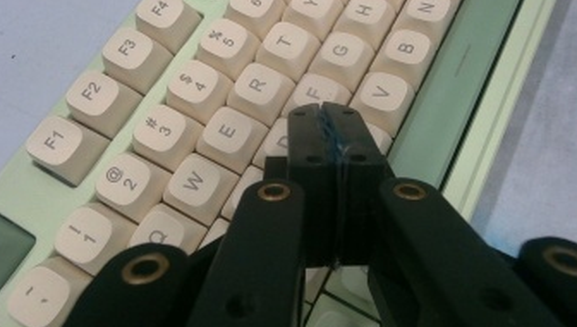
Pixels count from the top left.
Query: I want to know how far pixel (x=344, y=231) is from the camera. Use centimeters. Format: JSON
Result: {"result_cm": 8.5}
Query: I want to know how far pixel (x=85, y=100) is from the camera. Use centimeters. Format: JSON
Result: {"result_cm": 12.1}
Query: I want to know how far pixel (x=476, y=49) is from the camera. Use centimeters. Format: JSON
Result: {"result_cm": 11.9}
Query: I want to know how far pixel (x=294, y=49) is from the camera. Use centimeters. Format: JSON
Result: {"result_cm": 12.6}
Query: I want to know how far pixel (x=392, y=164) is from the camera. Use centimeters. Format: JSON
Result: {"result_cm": 11.0}
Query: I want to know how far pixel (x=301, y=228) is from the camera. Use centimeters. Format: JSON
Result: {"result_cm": 6.7}
